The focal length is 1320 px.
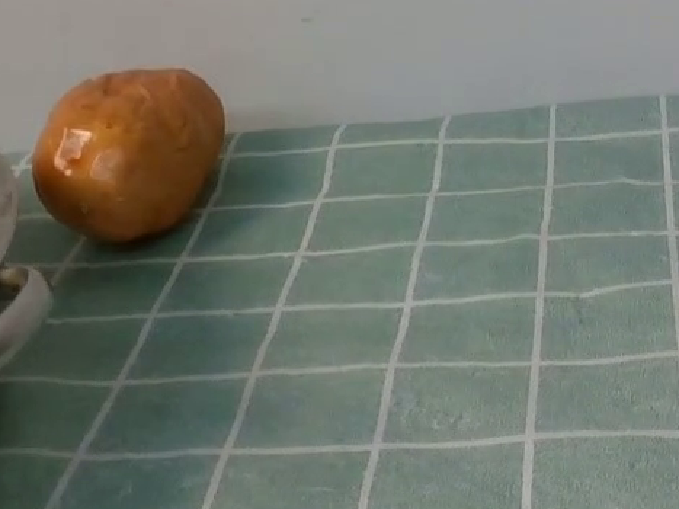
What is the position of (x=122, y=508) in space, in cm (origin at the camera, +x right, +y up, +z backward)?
(-6.5, -7.7, -40.5)

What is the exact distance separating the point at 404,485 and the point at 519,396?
0.163 feet

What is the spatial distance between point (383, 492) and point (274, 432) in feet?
0.163

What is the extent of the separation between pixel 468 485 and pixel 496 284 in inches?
4.10

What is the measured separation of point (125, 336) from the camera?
48.4 cm

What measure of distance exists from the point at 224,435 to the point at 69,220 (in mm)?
138

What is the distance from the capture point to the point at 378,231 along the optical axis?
513 mm

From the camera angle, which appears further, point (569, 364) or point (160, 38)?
point (160, 38)

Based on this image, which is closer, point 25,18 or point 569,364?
point 569,364

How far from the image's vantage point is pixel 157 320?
0.489 meters

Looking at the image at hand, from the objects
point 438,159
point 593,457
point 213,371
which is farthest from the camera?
point 438,159

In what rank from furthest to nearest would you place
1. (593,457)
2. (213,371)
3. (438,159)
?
(438,159), (213,371), (593,457)

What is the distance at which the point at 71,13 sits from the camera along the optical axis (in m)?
0.583

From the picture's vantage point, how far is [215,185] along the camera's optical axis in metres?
0.567

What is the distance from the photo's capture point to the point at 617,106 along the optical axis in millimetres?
560

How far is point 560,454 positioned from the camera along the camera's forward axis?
0.383m

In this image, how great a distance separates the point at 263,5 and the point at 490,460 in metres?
0.256

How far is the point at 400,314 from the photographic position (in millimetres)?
463

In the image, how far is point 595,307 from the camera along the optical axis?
1.449ft

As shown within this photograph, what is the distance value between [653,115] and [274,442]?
23.2 centimetres

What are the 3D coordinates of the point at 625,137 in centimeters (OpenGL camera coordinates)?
(11.8, 4.9, -53.7)

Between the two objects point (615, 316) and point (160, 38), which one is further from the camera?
point (160, 38)

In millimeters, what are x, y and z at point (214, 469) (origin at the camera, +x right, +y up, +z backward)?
(-38, -66, -412)
